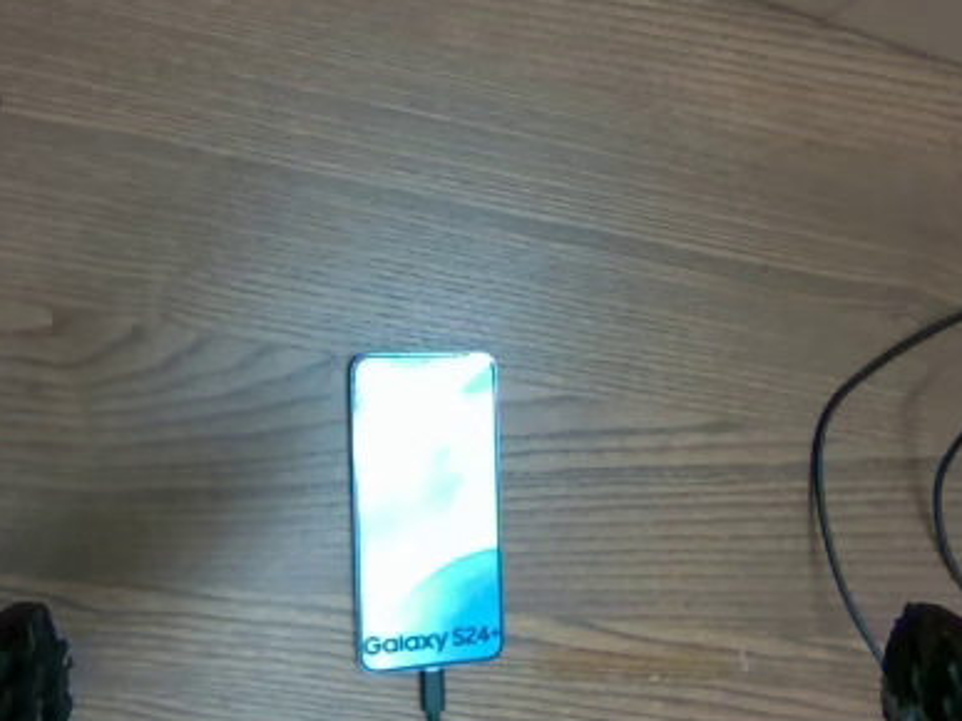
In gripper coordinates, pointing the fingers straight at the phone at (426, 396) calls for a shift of 1 inch left and 5 inches down.
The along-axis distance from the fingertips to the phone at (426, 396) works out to 11 inches.
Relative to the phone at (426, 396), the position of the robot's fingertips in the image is lower.
